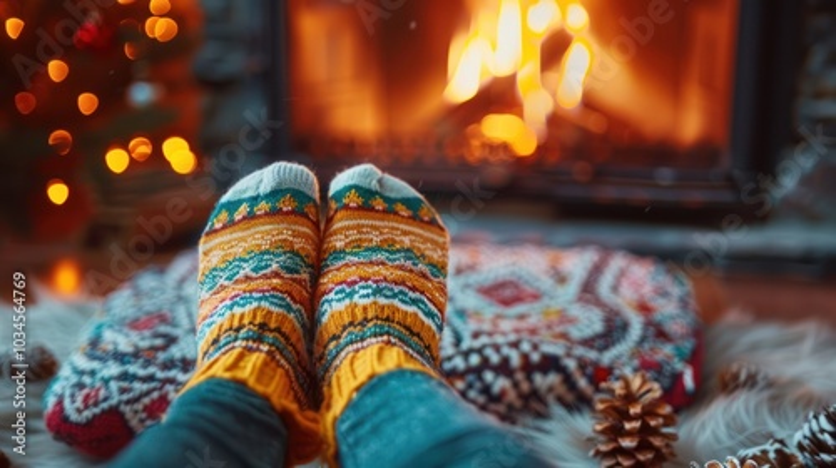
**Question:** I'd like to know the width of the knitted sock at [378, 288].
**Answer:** ~104 millimetres.

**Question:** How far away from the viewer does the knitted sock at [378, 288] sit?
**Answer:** ~1111 millimetres.

